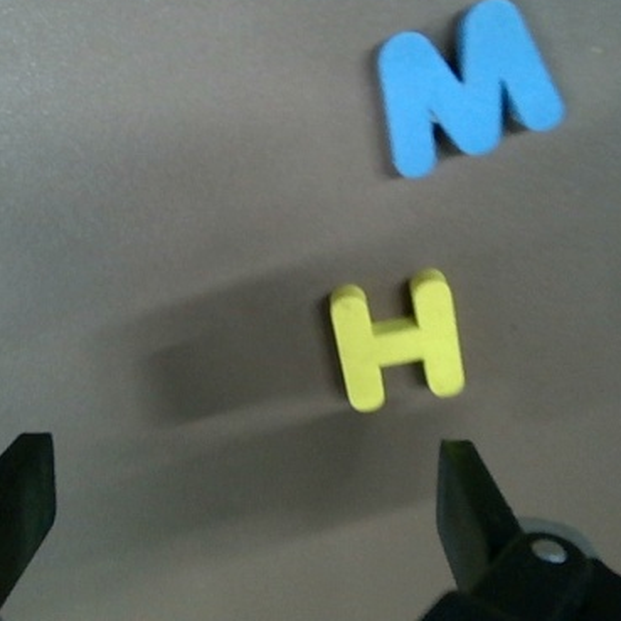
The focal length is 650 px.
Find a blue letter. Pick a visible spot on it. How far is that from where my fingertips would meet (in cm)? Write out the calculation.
Where the fingertips would meet: pixel (247, 471), depth: about 16.4 cm
Blue letter: pixel (505, 73), depth: about 14.3 cm
Forward = object depth - fingertip depth = 14.3 - 16.4 = -2.1 cm
Right of the fingertips: about 5.8 cm
Down from the fingertips: about -9.5 cm
Total distance = sqrt(forward^2 + right^2 + down^2) = sqrt((-2.1)^2 + 5.8^2 + (-9.5)^2) = 11.3 cm
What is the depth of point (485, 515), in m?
0.117
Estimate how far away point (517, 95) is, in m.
0.144
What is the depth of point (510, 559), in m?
0.103
